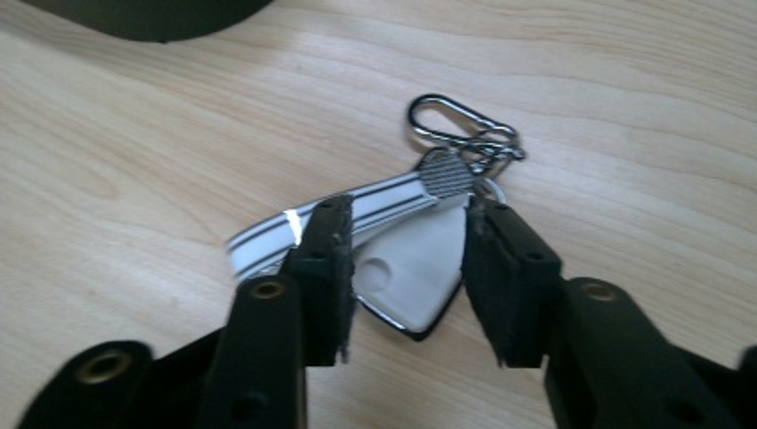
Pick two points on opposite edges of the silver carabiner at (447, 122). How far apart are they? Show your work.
Real span ≈ 4.5 cm
Edge pixels: (413, 102), (510, 160)
Span in the image = sqrt((510 - 413)^2 + (160 - 102)^2) = 113 px
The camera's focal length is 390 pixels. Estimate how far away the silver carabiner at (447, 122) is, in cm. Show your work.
Distance = focal length * real span / span in the image = 390 * 4.5 / 113 = 15.5 cm
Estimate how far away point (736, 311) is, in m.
0.15
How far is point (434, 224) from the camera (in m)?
0.14
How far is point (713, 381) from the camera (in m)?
0.06
